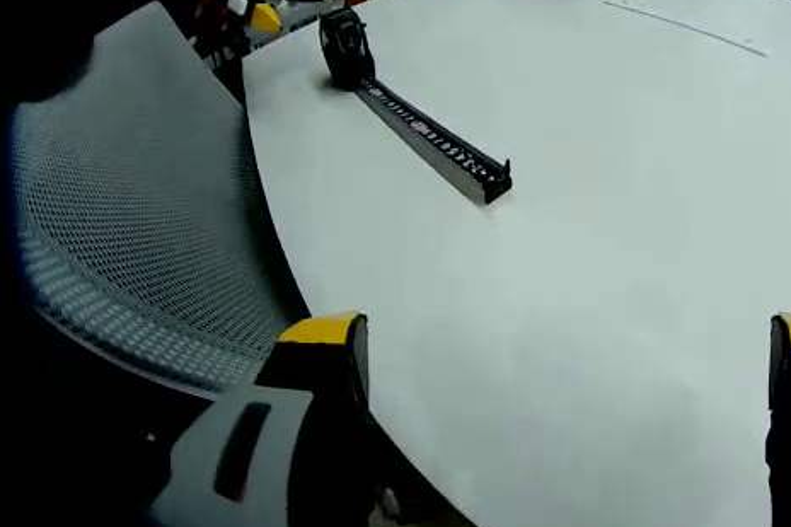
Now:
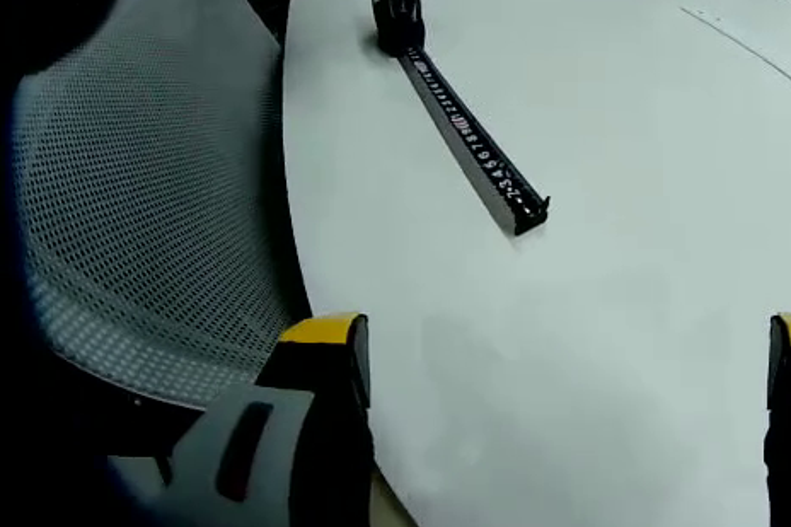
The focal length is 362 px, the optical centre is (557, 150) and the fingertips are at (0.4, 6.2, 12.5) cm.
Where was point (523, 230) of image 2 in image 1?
[492, 198]
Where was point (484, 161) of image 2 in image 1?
[447, 150]
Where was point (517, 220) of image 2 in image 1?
[485, 190]
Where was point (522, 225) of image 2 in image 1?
[491, 194]
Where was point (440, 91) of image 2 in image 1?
[397, 107]
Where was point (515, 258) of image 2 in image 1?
[487, 224]
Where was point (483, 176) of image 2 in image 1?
[448, 162]
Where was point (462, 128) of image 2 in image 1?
[422, 130]
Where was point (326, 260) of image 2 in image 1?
[316, 264]
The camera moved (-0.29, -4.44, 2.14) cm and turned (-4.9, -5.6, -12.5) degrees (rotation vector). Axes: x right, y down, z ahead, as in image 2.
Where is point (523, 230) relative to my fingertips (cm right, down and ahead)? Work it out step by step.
Match in image 1: (492, 198)
Lens distortion: small
With the camera's turn undone = (492, 198) rotated by (4.9, 5.6, 12.5) degrees = (523, 155)
Disparity in y = 155 - 230 = -75 px
Pixels from centre = 155 - 150 = 5 px
Depth = (focal length · move down - pixels from centre · move ahead) / disparity = (362 · (-4.44) - 5 · 2.14) / (-75) = (-1607.28 - 10.7) / (-75) = -1617.98 / (-75) = 21.6 cm
Right of the camera = (x - centre x) · depth / focal length = (523 - 557) · 21.6 / 362 = -2.0 cm
Down from the camera = (y - centre y) · depth / focal length = (230 - 150) · 21.6 / 362 = 4.8 cm
Offset = (right, down, depth) - fingertips = (-2.0, 4.8, 21.6) - (0.4, 6.2, 12.5) = (-2.4, -1.4, 9.1) cm
Between the fingers? no
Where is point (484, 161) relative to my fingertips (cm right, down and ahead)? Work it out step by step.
Match in image 1: (447, 150)
Lens distortion: small
With the camera's turn undone = (447, 150) rotated by (4.9, 5.6, 12.5) degrees = (490, 100)
Disparity in y = 100 - 161 = -61 px
Pixels from centre = 100 - 150 = -50 px
Depth = (focal length · move down - pixels from centre · move ahead) / disparity = (362 · (-4.44) - (-50) · 2.14) / (-61) = (-1607.28 - (-107)) / (-61) = -1500.28 / (-61) = 24.6 cm
Right of the camera = (x - centre x) · depth / focal length = (484 - 557) · 24.6 / 362 = -5.0 cm
Down from the camera = (y - centre y) · depth / focal length = (161 - 150) · 24.6 / 362 = 0.7 cm
Offset = (right, down, depth) - fingertips = (-5.0, 0.7, 24.6) - (0.4, 6.2, 12.5) = (-5.4, -5.5, 12.1) cm
Between the fingers? no
